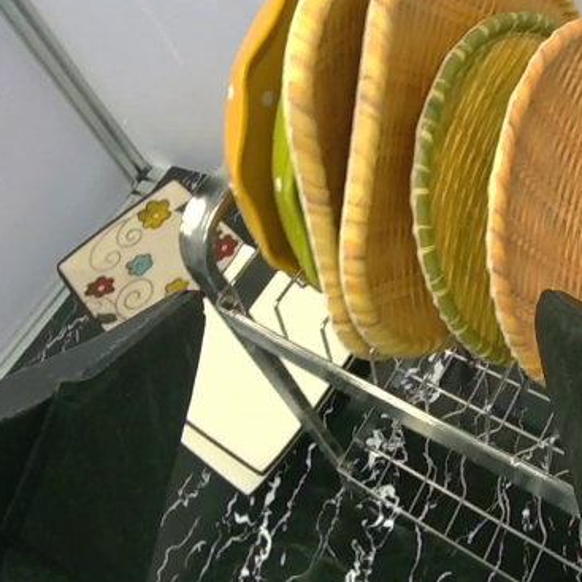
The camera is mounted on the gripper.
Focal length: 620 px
<question>A puck slides from the green-edged wicker plate at pixel (481, 72) horizontally toward the right border of the image. Will it go over the image's central vertical line?</question>
<answer>no</answer>
<question>If the photo were flipped vertically, which side would the round wicker plate at pixel (579, 183) be on, left or right?</question>
<answer>right</answer>
